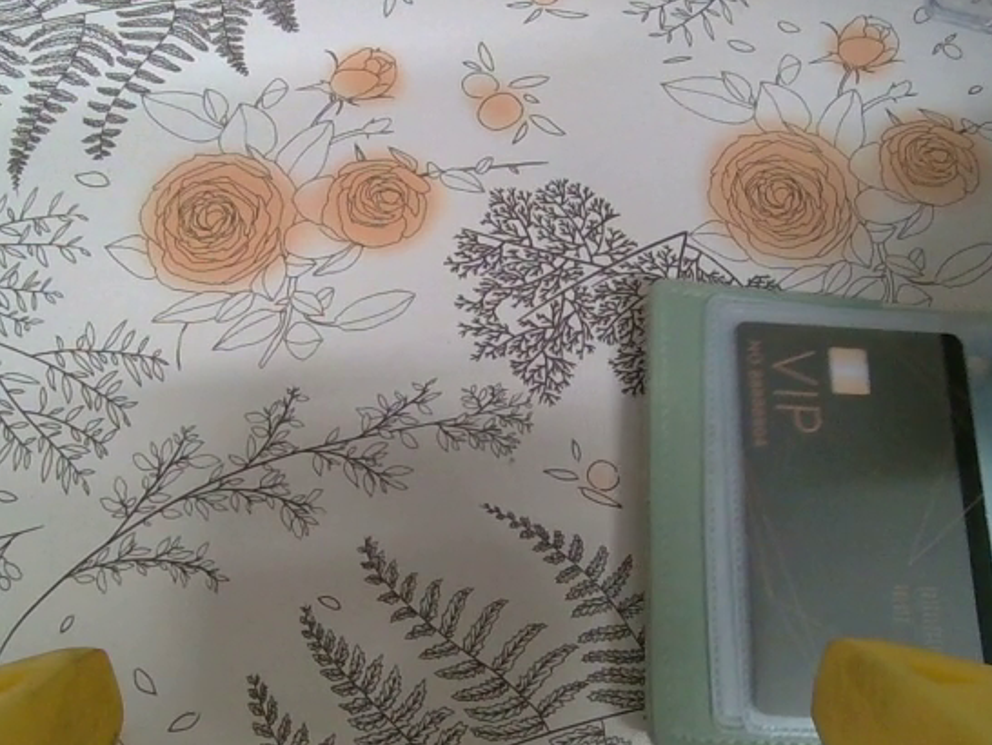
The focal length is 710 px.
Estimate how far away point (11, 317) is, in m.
0.17
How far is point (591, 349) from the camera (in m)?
0.17
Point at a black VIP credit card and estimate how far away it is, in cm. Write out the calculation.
Position in the image: (865, 498)
Endpoints: (745, 520), (983, 510)
Size in the image = √((983 - 745)² + (520 - 510)²) = 238 px
Physical size ≈ 5.4 cm
Depth = focal length × physical size / size in the image = 710 × 5.4 / 238 = 16.1 cm
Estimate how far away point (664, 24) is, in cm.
19.9
